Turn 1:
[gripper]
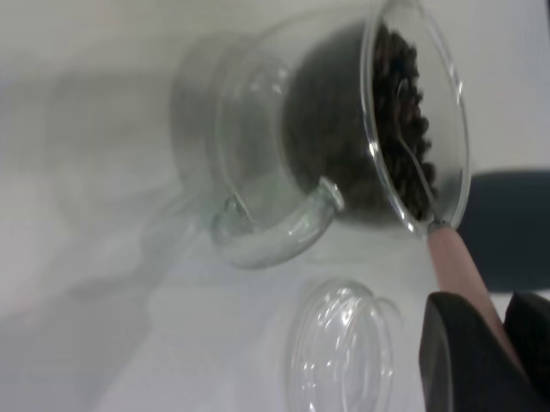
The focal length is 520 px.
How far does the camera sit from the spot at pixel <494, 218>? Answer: 14.7 inches
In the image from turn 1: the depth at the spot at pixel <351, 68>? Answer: 7.4 inches
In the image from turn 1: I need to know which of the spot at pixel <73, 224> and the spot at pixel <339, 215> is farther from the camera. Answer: the spot at pixel <339, 215>
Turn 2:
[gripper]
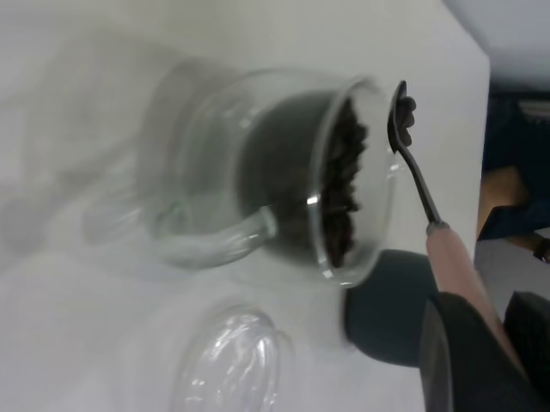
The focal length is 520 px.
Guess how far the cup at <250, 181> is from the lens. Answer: 9.3 inches
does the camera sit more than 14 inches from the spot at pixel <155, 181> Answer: no
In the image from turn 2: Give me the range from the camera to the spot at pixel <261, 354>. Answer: 13.0 inches
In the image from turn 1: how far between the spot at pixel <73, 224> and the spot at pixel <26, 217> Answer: 0.6 inches
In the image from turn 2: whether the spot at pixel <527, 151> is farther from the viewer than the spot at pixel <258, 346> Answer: yes
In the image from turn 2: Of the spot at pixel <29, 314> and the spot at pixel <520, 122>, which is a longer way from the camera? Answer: the spot at pixel <520, 122>
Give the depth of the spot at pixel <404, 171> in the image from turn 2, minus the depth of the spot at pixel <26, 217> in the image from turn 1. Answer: 15.3 inches
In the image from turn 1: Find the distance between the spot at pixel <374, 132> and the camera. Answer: 7.1 inches
